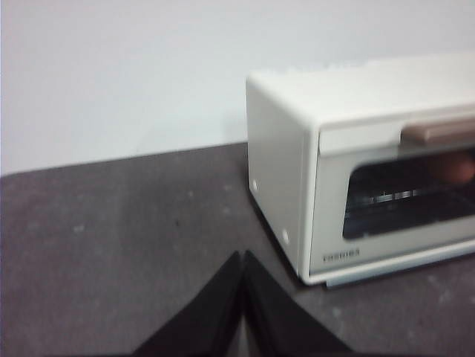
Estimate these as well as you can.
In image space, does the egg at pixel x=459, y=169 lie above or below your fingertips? above
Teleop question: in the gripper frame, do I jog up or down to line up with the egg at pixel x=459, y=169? down
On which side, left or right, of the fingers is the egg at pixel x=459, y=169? right
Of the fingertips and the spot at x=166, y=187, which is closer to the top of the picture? the spot at x=166, y=187
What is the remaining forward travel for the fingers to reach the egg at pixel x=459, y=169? 20.5cm
